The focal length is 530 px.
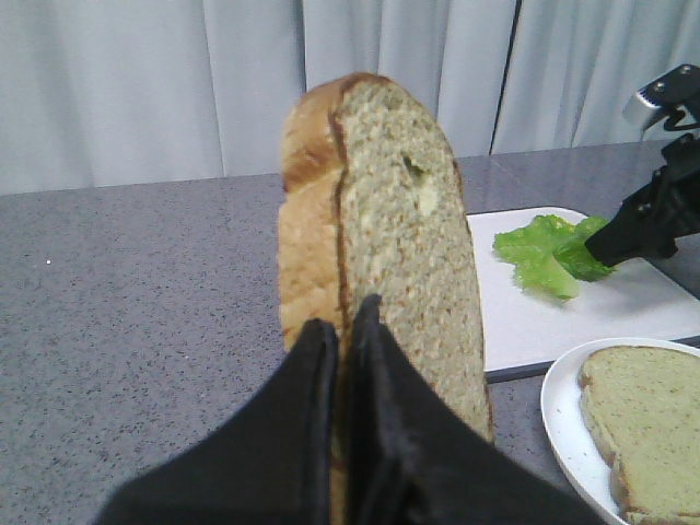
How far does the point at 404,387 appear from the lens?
8.9 cm

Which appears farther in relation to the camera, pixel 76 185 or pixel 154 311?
pixel 76 185

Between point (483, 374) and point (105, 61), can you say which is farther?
point (105, 61)

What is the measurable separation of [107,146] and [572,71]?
64.6cm

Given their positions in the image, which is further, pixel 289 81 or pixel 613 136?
pixel 613 136

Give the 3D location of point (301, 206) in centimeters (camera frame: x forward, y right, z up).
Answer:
(13.1, -1.2, 0.8)

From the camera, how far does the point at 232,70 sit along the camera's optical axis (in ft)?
2.15

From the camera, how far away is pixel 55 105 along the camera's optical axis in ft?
2.08

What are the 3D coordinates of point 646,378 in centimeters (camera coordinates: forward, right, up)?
(37.5, 20.5, -9.8)

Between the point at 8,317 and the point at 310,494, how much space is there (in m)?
0.49

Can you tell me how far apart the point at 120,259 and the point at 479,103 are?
0.52 meters

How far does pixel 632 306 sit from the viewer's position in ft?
1.56

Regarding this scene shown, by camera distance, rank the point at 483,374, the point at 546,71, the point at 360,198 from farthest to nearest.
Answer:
the point at 546,71 > the point at 483,374 > the point at 360,198

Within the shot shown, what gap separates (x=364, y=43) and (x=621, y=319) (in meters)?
0.45

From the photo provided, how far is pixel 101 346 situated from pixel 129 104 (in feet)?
1.11

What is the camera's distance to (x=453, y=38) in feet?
2.35

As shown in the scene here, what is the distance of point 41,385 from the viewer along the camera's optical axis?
393 mm

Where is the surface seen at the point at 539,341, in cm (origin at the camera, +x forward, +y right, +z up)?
(43.2, 15.1, -8.3)

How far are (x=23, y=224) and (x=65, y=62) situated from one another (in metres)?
0.19

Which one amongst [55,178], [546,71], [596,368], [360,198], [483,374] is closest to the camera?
[360,198]

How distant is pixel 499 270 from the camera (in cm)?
52.3

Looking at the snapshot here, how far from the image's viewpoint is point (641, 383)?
372 mm

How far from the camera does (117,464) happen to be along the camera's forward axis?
0.34 meters
